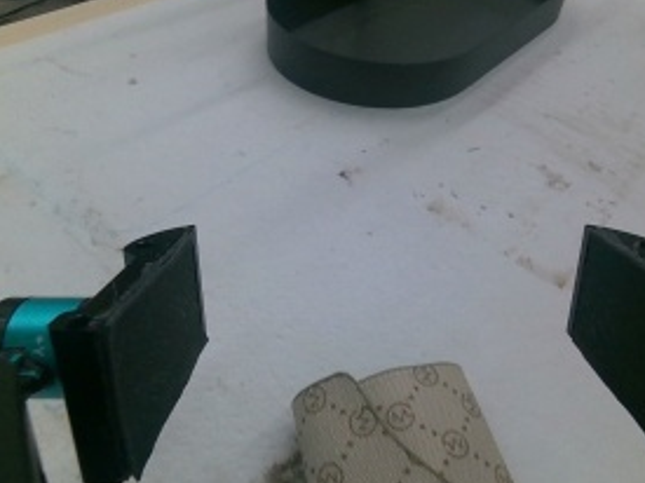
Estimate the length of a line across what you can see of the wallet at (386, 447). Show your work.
Physical span ≈ 6.2 cm
Endpoints: (299, 447), (498, 447)
Apparent span = 498 - 299 = 199 px
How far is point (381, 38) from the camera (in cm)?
37.5
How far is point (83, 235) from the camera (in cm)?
23.0
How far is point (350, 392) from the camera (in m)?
0.156
